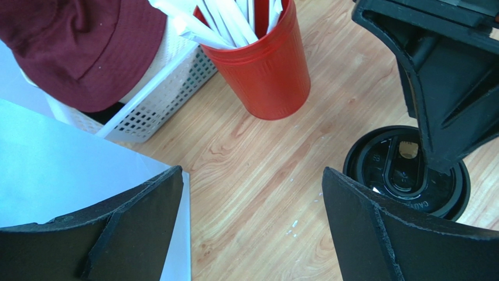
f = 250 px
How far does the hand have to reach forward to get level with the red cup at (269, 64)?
Close to 142mm.
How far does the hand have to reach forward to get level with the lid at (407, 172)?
Close to 24mm.
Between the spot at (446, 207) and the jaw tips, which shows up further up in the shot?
The jaw tips are further up in the shot.
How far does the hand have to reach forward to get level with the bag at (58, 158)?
Close to 31mm.
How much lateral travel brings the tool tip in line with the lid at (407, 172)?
Roughly 118mm right for the lid at (407, 172).
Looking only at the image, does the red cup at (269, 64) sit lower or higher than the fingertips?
The red cup at (269, 64) is higher in the image.
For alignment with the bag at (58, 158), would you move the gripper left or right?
Left, judging by the image.
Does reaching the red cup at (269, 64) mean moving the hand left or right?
Hmm, right.
